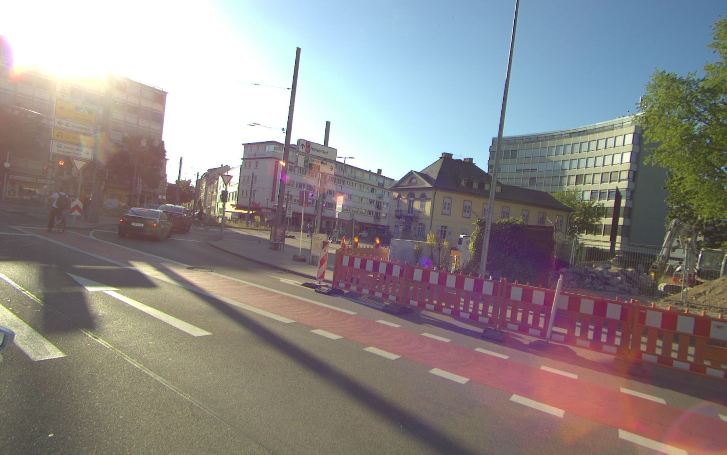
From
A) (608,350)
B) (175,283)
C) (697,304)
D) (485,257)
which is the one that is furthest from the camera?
(697,304)

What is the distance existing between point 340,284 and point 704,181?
36.4 meters

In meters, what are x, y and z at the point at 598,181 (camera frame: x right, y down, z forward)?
(45.23, -10.57, 72.53)

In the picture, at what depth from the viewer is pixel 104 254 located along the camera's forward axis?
1118 centimetres

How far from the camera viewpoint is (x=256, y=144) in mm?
74375

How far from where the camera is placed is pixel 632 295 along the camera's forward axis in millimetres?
15139

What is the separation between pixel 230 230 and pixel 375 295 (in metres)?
31.3

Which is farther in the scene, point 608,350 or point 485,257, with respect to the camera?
point 485,257

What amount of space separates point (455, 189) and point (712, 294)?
4363 cm

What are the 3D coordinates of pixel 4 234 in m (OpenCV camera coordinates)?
(-12.05, -0.09, 12.49)

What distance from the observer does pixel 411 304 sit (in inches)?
336

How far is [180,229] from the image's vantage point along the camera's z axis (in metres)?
24.2

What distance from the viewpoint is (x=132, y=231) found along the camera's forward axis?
16370 millimetres

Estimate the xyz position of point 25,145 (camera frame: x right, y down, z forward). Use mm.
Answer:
(-40338, -10548, 44377)

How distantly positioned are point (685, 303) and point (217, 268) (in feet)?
54.4

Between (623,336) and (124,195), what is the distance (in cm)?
6606

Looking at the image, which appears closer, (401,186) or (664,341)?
(664,341)

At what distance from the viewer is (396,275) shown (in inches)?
349

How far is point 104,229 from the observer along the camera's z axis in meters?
20.1

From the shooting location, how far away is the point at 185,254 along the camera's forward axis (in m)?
14.1

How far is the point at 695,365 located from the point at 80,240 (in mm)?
17920

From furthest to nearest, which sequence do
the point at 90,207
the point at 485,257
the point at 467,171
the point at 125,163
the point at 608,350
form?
the point at 467,171, the point at 125,163, the point at 90,207, the point at 485,257, the point at 608,350

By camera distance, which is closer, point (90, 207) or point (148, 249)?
point (148, 249)
